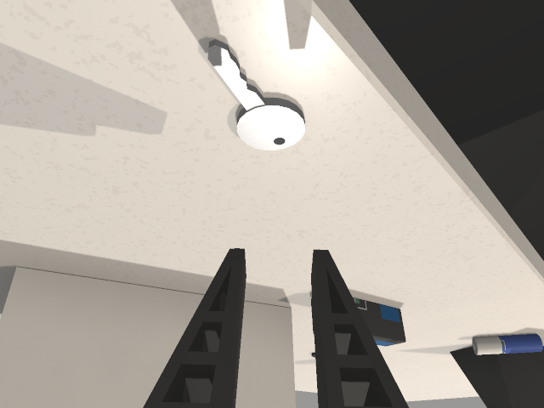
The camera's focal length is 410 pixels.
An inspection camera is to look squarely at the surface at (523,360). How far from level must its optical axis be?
0 deg.
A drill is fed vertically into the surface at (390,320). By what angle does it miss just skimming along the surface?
0 deg.
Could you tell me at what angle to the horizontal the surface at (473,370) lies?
90 deg.
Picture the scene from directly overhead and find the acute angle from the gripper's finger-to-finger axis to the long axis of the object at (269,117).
74 deg.
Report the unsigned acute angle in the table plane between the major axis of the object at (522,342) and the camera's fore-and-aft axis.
80 deg.
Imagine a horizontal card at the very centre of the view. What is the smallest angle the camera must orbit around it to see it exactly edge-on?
30 deg.
